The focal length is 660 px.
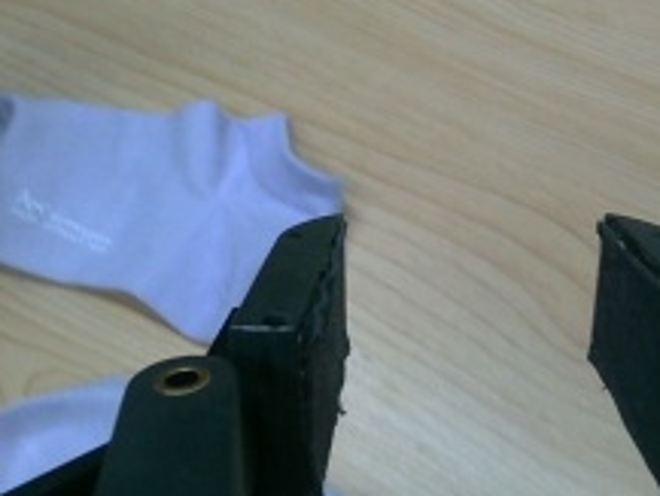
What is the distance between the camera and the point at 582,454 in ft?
0.546

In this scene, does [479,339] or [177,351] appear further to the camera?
[177,351]

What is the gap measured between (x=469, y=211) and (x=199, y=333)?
96mm

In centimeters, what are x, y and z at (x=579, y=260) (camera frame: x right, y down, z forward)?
(7.8, 0.4, 19.9)

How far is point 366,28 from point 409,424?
0.180 metres

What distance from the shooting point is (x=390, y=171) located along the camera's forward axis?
9.36 inches

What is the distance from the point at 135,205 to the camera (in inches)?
9.97

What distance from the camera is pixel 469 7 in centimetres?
28.2

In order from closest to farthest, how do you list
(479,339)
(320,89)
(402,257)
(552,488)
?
(552,488) < (479,339) < (402,257) < (320,89)

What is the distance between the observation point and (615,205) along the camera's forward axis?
20.6 cm

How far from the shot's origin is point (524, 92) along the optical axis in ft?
0.802

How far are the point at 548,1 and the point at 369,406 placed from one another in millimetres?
192

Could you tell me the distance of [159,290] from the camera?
22.3cm

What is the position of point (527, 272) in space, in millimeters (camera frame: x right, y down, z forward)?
(62, 8, 201)

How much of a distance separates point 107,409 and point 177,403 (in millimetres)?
147

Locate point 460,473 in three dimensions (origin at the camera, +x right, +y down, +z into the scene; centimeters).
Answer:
(3.5, 5.9, 17.2)

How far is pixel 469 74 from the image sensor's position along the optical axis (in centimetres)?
25.7

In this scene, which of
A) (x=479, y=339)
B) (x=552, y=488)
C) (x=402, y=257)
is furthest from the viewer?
(x=402, y=257)

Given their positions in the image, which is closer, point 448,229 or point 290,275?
point 290,275

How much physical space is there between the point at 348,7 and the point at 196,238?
0.452 feet

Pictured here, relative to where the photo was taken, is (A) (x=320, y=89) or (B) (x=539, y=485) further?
(A) (x=320, y=89)

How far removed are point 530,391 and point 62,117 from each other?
21.9cm

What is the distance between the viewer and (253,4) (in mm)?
319
